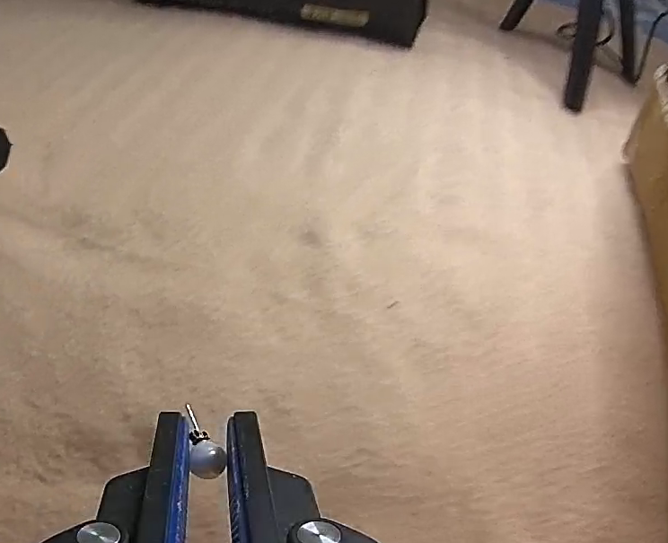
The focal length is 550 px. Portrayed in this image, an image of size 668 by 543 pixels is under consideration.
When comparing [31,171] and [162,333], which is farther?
[31,171]

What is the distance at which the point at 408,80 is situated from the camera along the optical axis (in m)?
0.326

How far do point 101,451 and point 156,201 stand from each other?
0.371 ft

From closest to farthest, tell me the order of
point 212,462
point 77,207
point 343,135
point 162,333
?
point 212,462, point 162,333, point 77,207, point 343,135

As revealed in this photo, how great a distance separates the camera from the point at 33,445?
0.470 ft

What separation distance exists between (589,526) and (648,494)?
29 millimetres

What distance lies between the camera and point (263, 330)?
7.20 inches

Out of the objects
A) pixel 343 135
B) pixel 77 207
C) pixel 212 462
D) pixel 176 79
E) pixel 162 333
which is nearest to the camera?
pixel 212 462

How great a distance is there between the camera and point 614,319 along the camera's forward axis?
0.207 meters

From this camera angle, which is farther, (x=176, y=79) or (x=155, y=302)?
(x=176, y=79)

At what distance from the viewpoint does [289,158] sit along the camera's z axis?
25.1cm

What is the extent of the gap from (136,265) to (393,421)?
109mm

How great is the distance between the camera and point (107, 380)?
0.162m

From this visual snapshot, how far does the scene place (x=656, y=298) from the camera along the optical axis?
21.7 centimetres

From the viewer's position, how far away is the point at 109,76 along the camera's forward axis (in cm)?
29.5

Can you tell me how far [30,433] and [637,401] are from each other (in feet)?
0.690

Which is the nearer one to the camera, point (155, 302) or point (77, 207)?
point (155, 302)

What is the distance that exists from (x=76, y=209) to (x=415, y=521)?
17.8 cm

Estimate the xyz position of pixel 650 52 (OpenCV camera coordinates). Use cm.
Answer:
(34.2, -22.1, 47.5)

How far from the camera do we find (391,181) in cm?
24.9

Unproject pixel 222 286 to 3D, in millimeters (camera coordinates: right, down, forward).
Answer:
(-40, 5, 194)

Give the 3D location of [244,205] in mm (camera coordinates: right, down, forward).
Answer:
(-36, -27, 225)

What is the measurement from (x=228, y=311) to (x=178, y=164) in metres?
0.089
